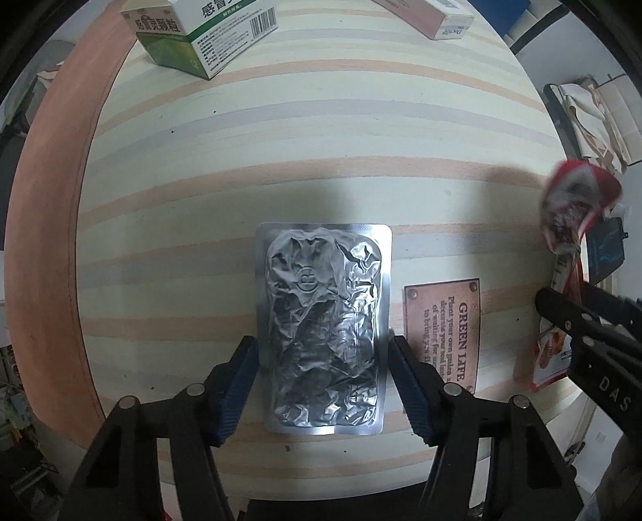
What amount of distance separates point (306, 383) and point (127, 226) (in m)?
0.161

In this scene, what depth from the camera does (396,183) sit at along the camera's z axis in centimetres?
14.5

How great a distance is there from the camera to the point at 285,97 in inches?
5.86

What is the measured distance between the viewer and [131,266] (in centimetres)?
13.8

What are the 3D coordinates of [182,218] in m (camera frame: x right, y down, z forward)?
(-0.089, -0.028, 0.141)

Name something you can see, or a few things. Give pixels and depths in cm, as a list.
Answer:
- crumpled silver foil pouch [323,328]: 12.5 cm

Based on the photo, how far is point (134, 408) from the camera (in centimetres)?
5.4

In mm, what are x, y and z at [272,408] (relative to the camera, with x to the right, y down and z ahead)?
(-28, 83, 122)

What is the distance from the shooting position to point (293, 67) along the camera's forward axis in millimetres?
151

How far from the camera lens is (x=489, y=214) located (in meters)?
0.142

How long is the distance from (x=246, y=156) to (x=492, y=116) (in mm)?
202

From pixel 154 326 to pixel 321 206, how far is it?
5.21 inches

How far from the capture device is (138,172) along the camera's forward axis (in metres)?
0.142

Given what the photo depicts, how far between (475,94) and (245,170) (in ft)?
0.662

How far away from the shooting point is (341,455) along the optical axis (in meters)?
0.129
